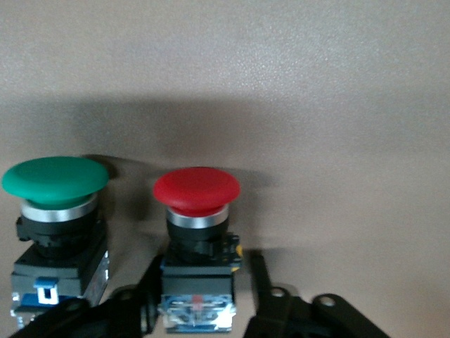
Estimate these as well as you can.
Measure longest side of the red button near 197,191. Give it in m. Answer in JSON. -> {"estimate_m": 0.039}
